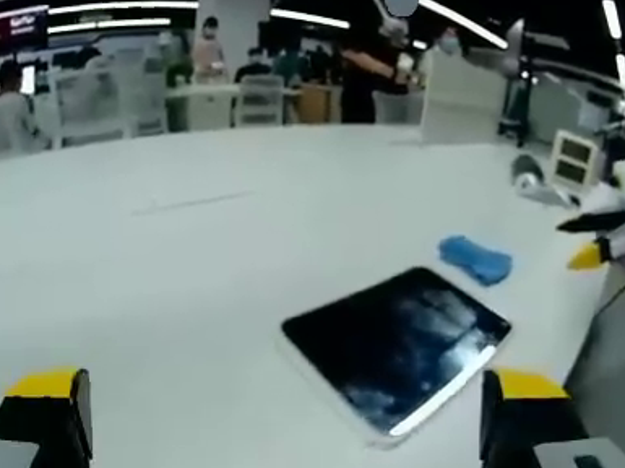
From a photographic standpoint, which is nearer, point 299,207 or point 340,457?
point 340,457

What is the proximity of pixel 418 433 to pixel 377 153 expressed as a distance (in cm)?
92.7

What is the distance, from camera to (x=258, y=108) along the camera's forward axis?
319.8 centimetres

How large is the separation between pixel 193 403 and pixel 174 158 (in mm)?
725

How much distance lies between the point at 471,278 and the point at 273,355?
0.30 meters

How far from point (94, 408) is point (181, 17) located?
5.21 m

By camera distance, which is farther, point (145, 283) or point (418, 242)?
point (418, 242)

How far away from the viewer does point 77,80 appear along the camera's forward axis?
1475 mm

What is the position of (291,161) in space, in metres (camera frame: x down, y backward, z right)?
(-0.186, -0.877, -0.053)

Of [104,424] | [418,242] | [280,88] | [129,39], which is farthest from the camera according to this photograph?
[129,39]

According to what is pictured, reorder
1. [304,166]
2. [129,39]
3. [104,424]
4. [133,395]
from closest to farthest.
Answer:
1. [104,424]
2. [133,395]
3. [304,166]
4. [129,39]

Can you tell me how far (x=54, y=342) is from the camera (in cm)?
25.4

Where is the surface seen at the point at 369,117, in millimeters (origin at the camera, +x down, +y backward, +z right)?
(-614, -1757, 313)

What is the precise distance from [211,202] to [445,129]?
107.1cm

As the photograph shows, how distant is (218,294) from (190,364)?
10.4 centimetres

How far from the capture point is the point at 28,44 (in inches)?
65.15

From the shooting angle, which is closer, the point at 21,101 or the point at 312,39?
the point at 21,101

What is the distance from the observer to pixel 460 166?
3.372 feet

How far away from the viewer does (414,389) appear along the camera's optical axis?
26.9 cm

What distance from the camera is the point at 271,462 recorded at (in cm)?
20.3

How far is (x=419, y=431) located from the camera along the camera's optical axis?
0.23 m

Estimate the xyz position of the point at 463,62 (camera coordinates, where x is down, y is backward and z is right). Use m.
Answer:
(-0.694, -1.209, 0.646)

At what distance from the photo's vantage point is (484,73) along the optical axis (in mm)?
1327
